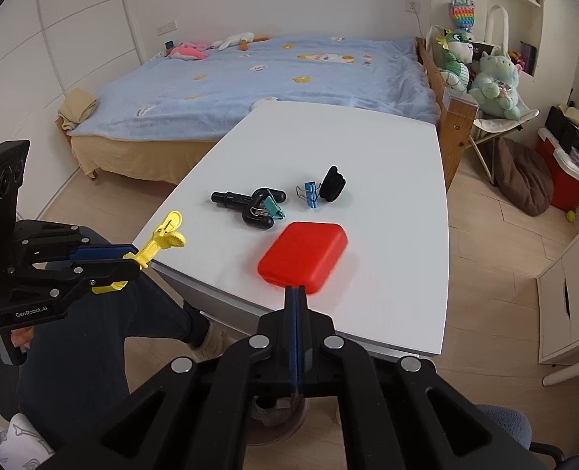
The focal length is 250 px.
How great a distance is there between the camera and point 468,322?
0.583 metres

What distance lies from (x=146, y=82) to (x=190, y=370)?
1.562 metres

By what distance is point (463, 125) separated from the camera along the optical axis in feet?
1.132

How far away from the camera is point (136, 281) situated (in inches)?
13.15

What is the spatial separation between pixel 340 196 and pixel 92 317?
340 millimetres

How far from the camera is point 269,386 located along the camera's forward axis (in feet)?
0.219

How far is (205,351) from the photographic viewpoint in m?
0.579

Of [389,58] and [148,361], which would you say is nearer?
[148,361]

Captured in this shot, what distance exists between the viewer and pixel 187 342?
54.6 cm

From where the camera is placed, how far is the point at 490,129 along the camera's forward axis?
0.727 m

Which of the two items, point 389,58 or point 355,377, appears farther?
point 389,58

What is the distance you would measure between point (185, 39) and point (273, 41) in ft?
2.821

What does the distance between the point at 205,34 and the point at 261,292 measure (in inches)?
80.95

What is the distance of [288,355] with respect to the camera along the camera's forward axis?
0.252ft

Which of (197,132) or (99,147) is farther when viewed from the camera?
(99,147)

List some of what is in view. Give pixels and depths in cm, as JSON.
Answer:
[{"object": "teal binder clip", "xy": [274, 209], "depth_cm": 25.3}, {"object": "blue binder clip", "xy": [310, 193], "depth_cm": 25.4}, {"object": "bed", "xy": [251, 80], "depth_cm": 79.1}, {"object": "yellow clip", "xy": [163, 241], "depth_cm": 17.0}, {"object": "red square box", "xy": [303, 249], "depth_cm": 20.7}]

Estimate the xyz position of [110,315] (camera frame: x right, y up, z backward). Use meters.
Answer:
(-0.247, -0.112, -0.262)

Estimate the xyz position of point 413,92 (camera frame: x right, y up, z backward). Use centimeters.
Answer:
(32.4, 37.4, -51.1)
